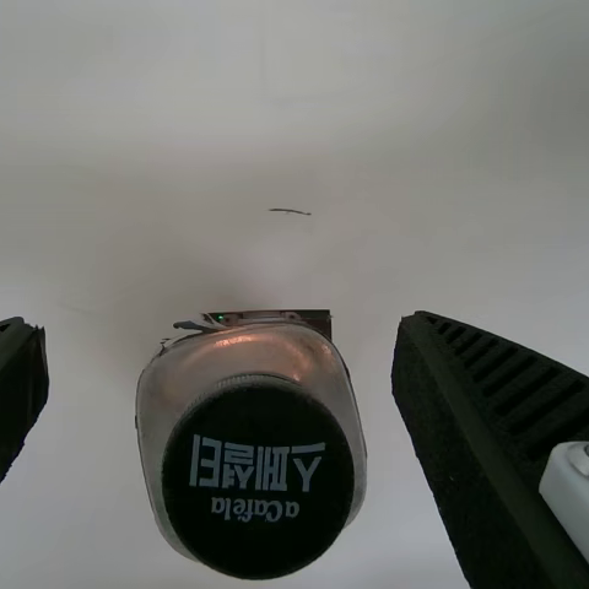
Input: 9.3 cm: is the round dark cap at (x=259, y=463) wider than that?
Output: no
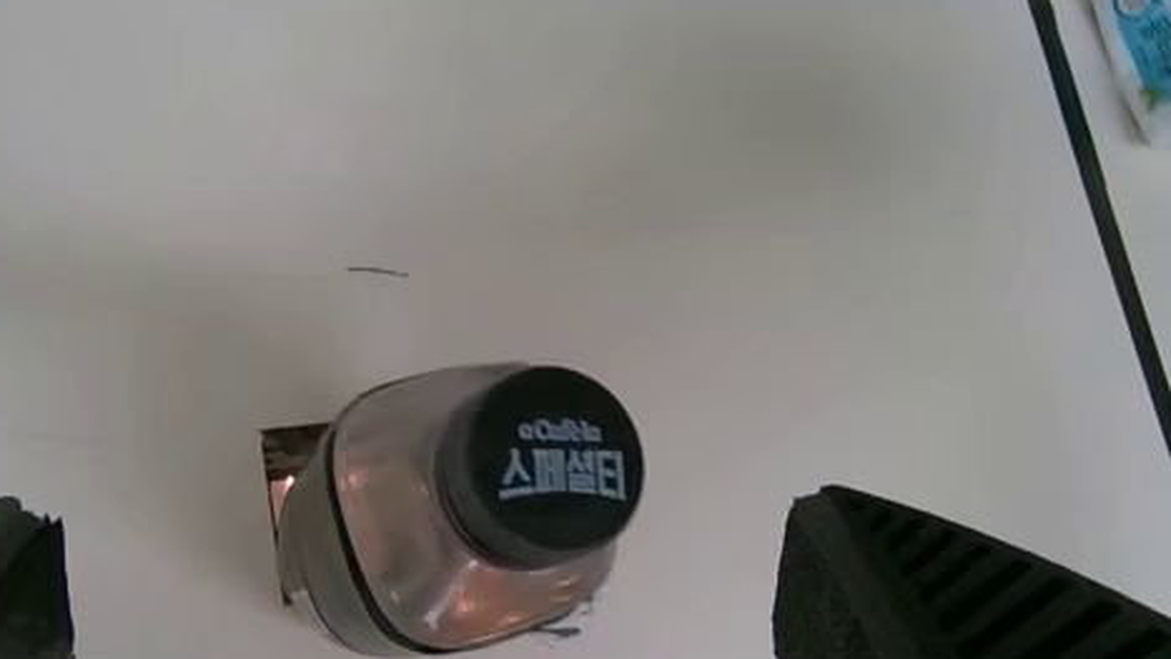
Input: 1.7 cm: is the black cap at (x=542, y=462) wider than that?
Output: yes
